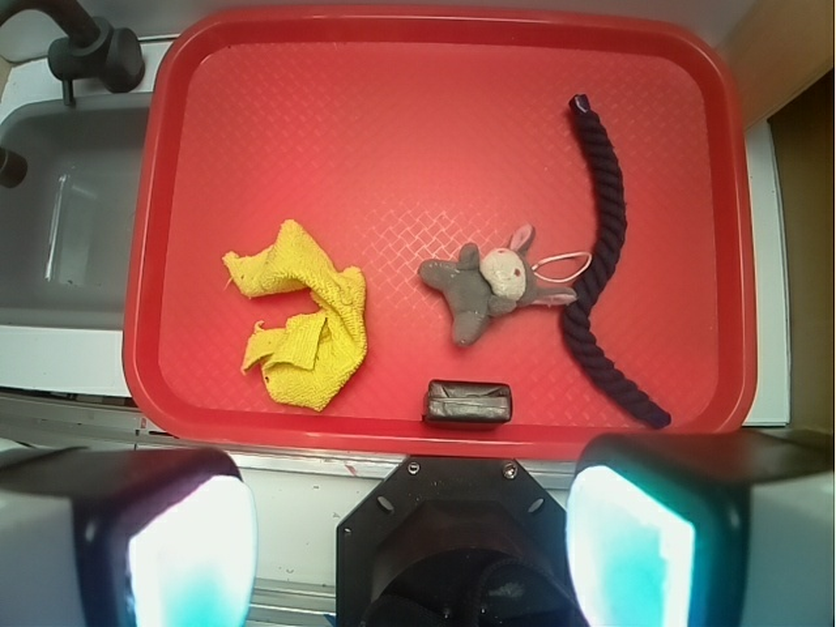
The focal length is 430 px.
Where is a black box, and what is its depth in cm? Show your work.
Pixel: (466, 404)
Opposite edges: (427, 400), (511, 404)
Apparent size = √((511 − 427)² + (404 − 400)²) = 84 px
Physical size ≈ 4.8 cm
Distance from the camera = focal length × physical size ÷ apparent size = 430 × 4.8 ÷ 84 = 24.6 cm
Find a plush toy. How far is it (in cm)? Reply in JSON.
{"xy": [486, 281], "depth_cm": 25.8}
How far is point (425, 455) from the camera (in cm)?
26.9
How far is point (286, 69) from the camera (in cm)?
30.7
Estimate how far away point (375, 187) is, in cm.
29.7
